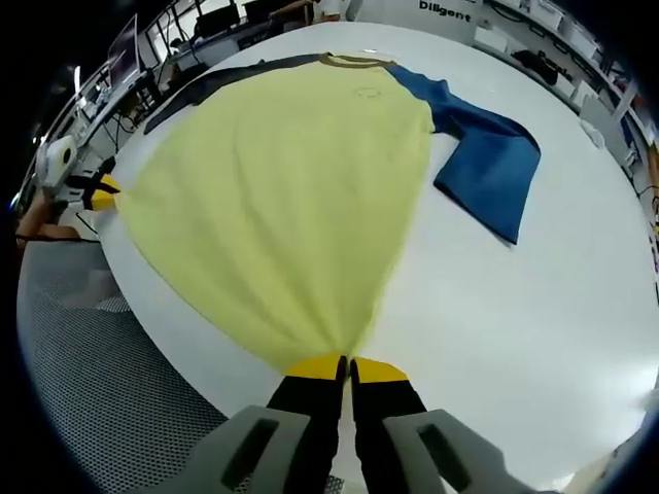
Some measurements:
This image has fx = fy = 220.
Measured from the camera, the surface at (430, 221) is 14.5cm away.
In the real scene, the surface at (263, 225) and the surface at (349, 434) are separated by 15.1cm, point to point.
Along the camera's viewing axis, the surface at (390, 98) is 20.0cm out.
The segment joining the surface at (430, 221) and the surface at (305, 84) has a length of 24.7cm.
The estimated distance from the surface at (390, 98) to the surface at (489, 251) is 20.1cm.
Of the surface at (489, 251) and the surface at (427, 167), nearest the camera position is the surface at (489, 251).
